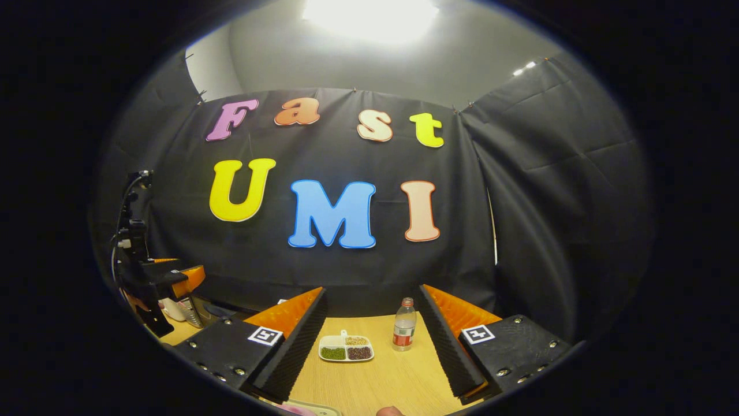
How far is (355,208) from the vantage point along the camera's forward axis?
738 millimetres

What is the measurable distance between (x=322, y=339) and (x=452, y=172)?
1.023 metres

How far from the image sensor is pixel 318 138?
2.560 ft

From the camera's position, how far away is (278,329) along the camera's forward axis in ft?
0.244

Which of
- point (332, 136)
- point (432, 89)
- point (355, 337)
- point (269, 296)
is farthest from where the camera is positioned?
point (432, 89)

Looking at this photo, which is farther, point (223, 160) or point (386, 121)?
point (386, 121)

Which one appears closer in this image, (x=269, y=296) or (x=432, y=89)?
(x=269, y=296)

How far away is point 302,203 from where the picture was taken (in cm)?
69.7

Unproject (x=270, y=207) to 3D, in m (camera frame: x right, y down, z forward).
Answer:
(-0.409, -0.021, 0.670)

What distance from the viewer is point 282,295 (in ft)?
2.017

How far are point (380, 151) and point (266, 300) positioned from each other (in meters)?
0.909

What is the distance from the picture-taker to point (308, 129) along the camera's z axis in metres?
0.783

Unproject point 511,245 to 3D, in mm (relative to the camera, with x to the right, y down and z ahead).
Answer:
(679, 189, 705)

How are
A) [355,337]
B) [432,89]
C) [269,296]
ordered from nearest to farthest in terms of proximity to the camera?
[355,337] → [269,296] → [432,89]

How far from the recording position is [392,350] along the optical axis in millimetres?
402

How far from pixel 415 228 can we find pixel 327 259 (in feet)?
1.287

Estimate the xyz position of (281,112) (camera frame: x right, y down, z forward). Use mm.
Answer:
(-492, -612, 786)

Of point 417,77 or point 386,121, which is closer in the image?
point 386,121

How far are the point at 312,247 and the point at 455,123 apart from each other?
120.1 cm

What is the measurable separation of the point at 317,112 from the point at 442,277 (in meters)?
1.129

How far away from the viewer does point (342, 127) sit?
2.707ft

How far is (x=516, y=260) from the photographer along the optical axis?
2.177 ft

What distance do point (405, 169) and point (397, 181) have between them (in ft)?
0.273
